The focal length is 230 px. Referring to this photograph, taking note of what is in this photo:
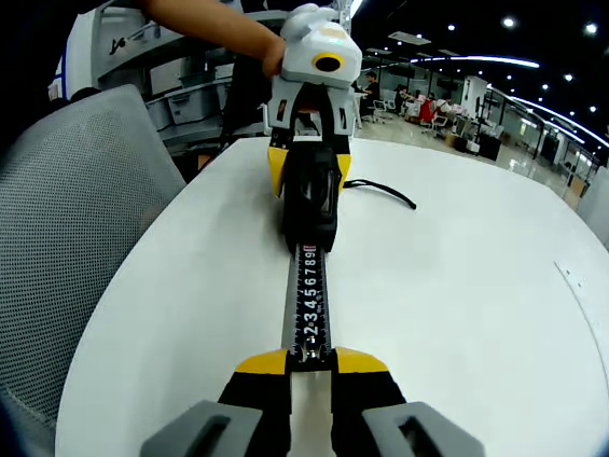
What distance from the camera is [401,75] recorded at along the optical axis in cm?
456.0

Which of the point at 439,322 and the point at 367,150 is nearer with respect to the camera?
the point at 439,322

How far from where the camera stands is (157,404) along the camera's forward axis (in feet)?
0.29

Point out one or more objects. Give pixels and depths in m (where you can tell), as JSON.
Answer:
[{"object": "case", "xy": [310, 207], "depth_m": 0.182}, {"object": "grey mesh chair", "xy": [64, 192]}, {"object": "blade", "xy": [308, 301], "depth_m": 0.148}]

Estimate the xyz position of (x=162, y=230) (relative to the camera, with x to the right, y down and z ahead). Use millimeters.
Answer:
(-170, -1, 234)

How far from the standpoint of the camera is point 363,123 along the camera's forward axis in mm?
4179

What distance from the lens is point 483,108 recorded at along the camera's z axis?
10.856 ft

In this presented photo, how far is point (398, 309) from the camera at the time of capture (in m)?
0.15

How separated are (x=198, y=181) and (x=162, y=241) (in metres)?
0.15

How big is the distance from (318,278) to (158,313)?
133 mm

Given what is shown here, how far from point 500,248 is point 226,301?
1.039 feet

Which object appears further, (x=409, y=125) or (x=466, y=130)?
(x=409, y=125)

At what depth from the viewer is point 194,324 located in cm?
14.3

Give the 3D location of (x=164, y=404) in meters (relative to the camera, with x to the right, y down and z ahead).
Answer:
(-0.091, 0.109, 0.090)

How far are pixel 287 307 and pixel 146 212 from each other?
0.786ft

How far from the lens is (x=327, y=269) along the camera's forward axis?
189 mm

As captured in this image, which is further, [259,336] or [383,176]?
[383,176]

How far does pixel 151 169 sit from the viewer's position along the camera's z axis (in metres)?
0.27
